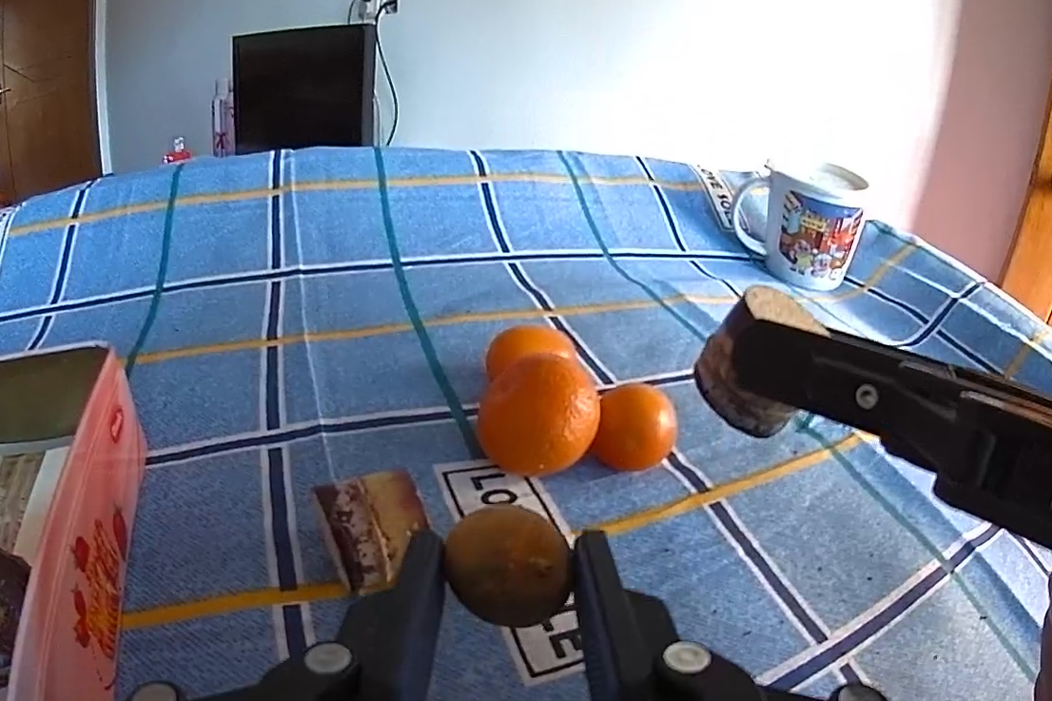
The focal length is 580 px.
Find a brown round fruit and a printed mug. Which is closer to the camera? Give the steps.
Brown round fruit: pixel (505, 555), depth ≈ 11.0 cm
Printed mug: pixel (807, 246), depth ≈ 41.8 cm
Compare the depths: 11.0 < 41.8
Closer: brown round fruit
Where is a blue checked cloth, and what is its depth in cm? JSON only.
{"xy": [304, 311], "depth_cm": 31.1}
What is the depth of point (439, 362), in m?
0.28
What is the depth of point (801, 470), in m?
0.23
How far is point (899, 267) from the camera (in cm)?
42.2
